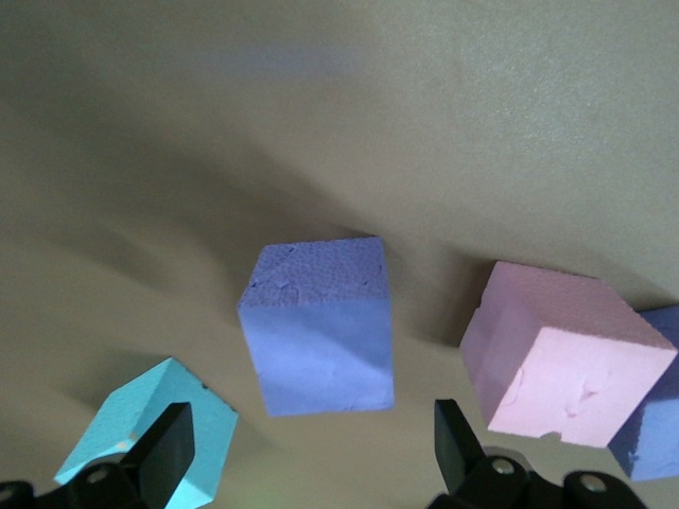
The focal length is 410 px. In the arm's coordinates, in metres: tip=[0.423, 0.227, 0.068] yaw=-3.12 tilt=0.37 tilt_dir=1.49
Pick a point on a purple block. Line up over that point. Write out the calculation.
Purple block: at (318, 330)
Going straight down, the gripper lands at: (317, 380)
Error right in the picture ≈ 0.002 m
Error up in the picture ≈ 0.027 m
Picture right, in the arm's axes = (cos(yaw), sin(yaw)) = (cos(-3.12), sin(-3.12)) = (-1.000, -0.022)
Picture up, in the arm's axes = (-sin(yaw), cos(yaw)) = (0.022, -1.000)
Move = error right · picture right + error up · picture up = 0.002 · (-1.000, -0.022) + 0.027 · (0.022, -1.000) = (-0.001, -0.027) m
Target = tip + move = (0.423, 0.227) + (-0.001, -0.027) = (0.422, 0.200) m
Distance to move = √((-0.001)² + (-0.027)²) = 0.027 m
Lined up before the move (within 0.02 m)? 0.027 ≥ 0.02, so no
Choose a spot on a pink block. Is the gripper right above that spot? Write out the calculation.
Pink block: at (561, 362)
Going straight down, the gripper lands at: (317, 380)
Error right in the picture ≈ 0.102 m
Error up in the picture ≈ 0.011 m
Picture right, in the arm's axes = (cos(yaw), sin(yaw)) = (cos(-3.12), sin(-3.12)) = (-1.000, -0.022)
Picture up, in the arm's axes = (-sin(yaw), cos(yaw)) = (0.022, -1.000)
Move = error right · picture right + error up · picture up = 0.102 · (-1.000, -0.022) + 0.011 · (0.022, -1.000) = (-0.102, -0.013) m
Target = tip + move = (0.423, 0.227) + (-0.102, -0.013) = (0.321, 0.214) m
Distance to move = √((-0.102)² + (-0.013)²) = 0.103 m
Lined up (within 0.02 m)? 0.103 ≥ 0.02, so no
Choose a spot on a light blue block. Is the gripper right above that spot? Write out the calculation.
Light blue block: at (134, 411)
Going straight down, the gripper lands at: (317, 380)
Error right in the picture ≈ -0.101 m
Error up in the picture ≈ -0.044 m
Picture right, in the arm's axes = (cos(yaw), sin(yaw)) = (cos(-3.12), sin(-3.12)) = (-1.000, -0.022)
Picture up, in the arm's axes = (-sin(yaw), cos(yaw)) = (0.022, -1.000)
Move = error right · picture right + error up · picture up = -0.101 · (-1.000, -0.022) + (-0.044) · (0.022, -1.000) = (0.100, 0.046) m
Target = tip + move = (0.423, 0.227) + (0.100, 0.046) = (0.523, 0.273) m
Distance to move = √(0.100² + 0.046²) = 0.110 m
Lined up (within 0.02 m)? 0.110 ≥ 0.02, so no
